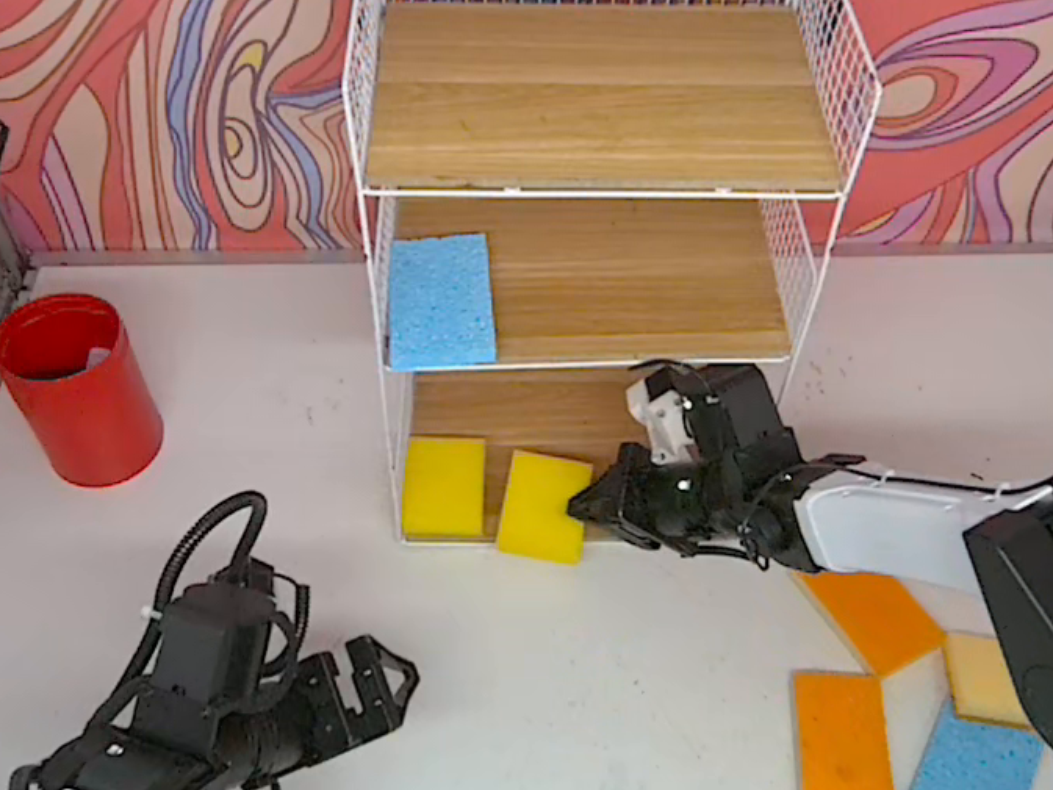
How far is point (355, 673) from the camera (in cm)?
76.4
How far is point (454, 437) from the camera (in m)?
1.046
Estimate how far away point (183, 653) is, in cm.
65.1
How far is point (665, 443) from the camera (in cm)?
92.8
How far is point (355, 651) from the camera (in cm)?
77.4
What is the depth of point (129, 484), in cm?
104.6
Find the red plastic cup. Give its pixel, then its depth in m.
(75, 379), 0.940 m
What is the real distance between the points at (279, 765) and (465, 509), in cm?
30.5
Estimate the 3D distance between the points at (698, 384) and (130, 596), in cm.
40.7
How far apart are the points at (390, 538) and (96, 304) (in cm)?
32.8
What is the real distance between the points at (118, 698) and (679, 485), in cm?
42.4
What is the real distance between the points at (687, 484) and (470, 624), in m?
0.240
